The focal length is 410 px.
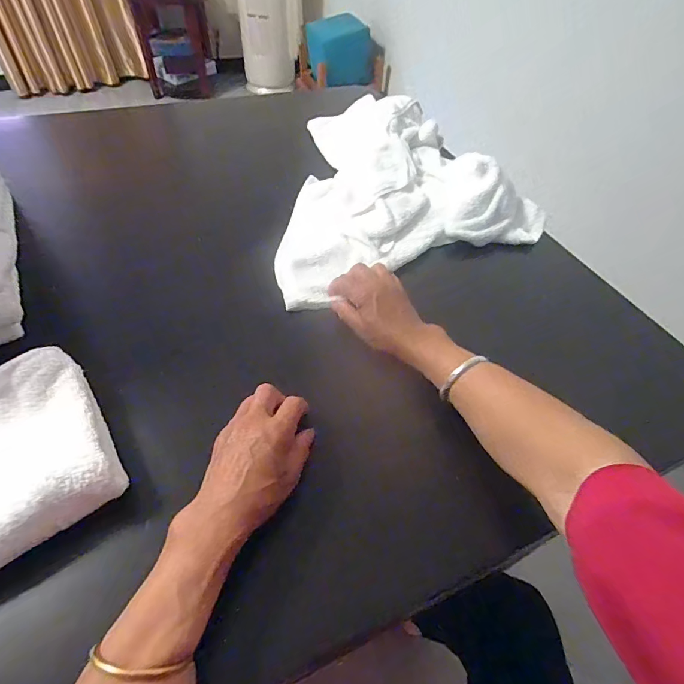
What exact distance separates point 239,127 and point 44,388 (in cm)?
228.4

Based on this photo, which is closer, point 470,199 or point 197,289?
point 470,199

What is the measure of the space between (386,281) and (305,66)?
257.4 centimetres

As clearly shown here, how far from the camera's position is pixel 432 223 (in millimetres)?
605

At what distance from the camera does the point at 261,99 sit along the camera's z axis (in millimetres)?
2175

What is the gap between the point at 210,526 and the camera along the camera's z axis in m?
0.290

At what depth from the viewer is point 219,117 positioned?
2.242 meters

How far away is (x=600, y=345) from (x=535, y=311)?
0.099 meters

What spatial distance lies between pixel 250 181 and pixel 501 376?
2.356 metres

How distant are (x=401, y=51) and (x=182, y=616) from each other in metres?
2.610

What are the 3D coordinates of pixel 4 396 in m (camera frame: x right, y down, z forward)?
(-0.303, 0.049, 0.363)

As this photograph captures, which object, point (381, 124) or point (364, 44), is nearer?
point (381, 124)

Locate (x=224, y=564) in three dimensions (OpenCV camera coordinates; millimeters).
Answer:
(-82, 156, 284)

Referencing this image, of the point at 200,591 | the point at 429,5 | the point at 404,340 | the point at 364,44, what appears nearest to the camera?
the point at 200,591

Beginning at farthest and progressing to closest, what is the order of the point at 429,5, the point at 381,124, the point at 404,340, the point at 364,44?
the point at 364,44 > the point at 429,5 > the point at 381,124 > the point at 404,340

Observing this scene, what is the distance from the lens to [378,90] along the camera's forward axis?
94.74 inches

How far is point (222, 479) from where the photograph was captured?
31.5 cm

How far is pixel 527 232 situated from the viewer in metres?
0.620

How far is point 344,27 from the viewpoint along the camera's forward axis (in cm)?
220.7

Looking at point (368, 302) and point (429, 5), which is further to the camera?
point (429, 5)

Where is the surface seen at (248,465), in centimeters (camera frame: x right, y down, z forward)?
(-7.3, 9.6, 31.6)

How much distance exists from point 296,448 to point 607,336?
0.455 metres

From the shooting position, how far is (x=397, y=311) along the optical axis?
45.3cm
